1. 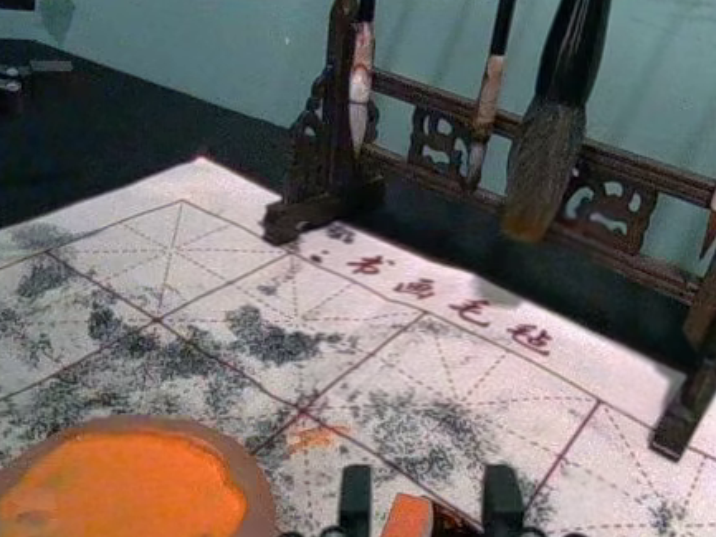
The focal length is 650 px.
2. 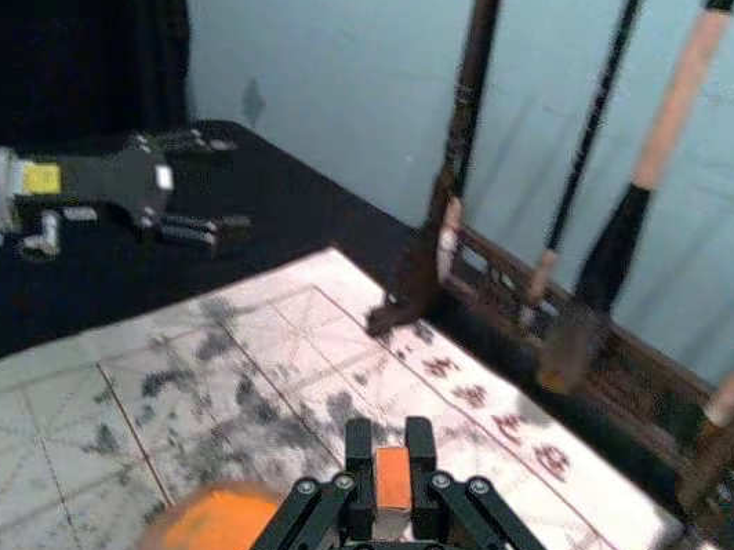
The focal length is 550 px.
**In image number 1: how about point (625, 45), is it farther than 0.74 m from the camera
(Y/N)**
N

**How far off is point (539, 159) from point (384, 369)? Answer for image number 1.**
That's roughly 0.120 m.

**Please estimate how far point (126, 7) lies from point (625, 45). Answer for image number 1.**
About 0.485 m, straight-line.

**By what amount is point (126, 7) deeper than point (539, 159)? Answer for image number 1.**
by 0.367 m

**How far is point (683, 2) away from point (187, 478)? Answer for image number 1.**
Approximately 0.362 m.

